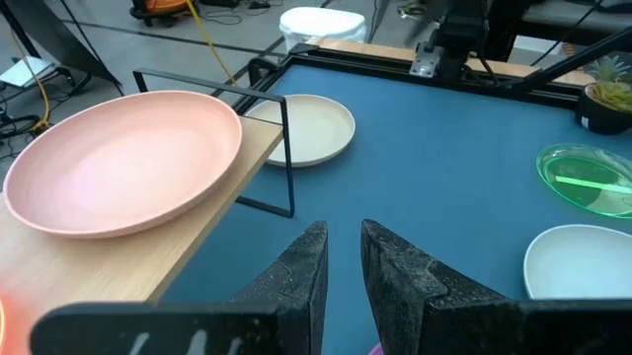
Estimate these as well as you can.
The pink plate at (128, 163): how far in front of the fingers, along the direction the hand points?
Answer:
21 cm
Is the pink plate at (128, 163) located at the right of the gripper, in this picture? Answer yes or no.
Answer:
no
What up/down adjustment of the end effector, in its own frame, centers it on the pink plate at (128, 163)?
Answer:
4 cm down
